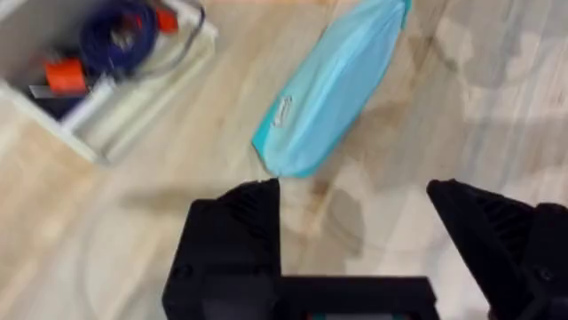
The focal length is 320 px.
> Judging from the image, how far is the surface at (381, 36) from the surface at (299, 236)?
226 mm
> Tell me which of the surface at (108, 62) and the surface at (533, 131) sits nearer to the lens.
the surface at (108, 62)
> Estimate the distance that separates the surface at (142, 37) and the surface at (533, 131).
492 mm
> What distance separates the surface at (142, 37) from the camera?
309 mm
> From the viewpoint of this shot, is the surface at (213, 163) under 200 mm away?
no
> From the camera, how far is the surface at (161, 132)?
352 mm
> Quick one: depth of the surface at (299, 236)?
357 mm
